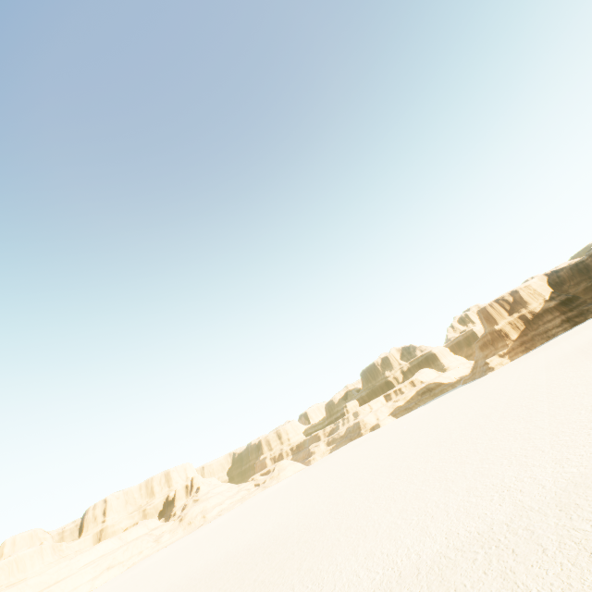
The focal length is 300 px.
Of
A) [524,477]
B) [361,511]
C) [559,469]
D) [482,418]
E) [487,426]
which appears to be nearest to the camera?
[559,469]

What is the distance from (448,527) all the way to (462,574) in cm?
322

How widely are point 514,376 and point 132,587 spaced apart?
59454 millimetres

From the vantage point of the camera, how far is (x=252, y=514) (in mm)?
47469

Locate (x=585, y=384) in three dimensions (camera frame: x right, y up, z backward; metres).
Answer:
(19.39, -5.93, -19.86)

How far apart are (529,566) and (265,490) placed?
87.1 m

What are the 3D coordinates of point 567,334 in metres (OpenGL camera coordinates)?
(54.11, -7.65, -59.00)

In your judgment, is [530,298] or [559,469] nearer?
[559,469]

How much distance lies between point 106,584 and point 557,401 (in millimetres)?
84237

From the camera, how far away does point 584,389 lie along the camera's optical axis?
18734 millimetres

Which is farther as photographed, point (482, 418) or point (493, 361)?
point (493, 361)

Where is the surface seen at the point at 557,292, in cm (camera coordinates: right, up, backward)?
(6599, 82, -7475)

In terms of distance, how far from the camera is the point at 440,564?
29.2 ft

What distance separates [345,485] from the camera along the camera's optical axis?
3005cm

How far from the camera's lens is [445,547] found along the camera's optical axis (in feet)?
31.8

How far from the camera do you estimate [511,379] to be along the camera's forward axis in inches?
1674

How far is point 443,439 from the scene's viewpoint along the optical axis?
26438 mm

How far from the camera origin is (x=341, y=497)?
25422 mm

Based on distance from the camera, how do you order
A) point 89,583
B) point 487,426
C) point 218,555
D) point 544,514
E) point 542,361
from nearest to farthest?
point 544,514 < point 487,426 < point 218,555 < point 542,361 < point 89,583

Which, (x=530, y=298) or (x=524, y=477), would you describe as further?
(x=530, y=298)

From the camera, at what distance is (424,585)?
836cm

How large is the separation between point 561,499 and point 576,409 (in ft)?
33.0

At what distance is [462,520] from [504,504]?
1.56 meters
